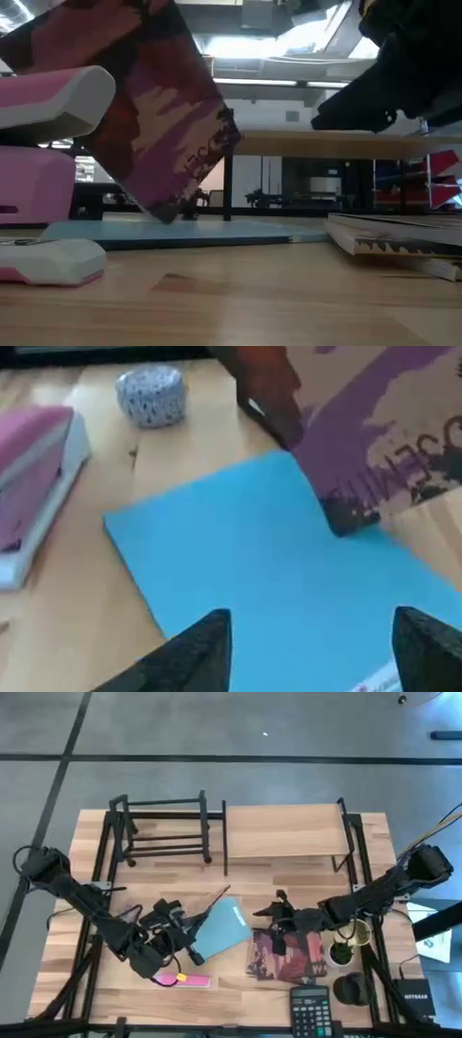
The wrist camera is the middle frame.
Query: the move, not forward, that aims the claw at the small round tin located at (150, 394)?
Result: For a straight-on approach to the small round tin located at (150, 394), shift the end effector 0.123 metres left and 0.052 metres up.
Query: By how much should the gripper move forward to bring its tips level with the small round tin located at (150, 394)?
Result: The approach-axis offset between the TCP and the small round tin located at (150, 394) is 0.308 metres.
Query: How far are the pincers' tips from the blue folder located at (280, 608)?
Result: From the fingertips, the distance to the blue folder located at (280, 608) comes to 0.144 metres.
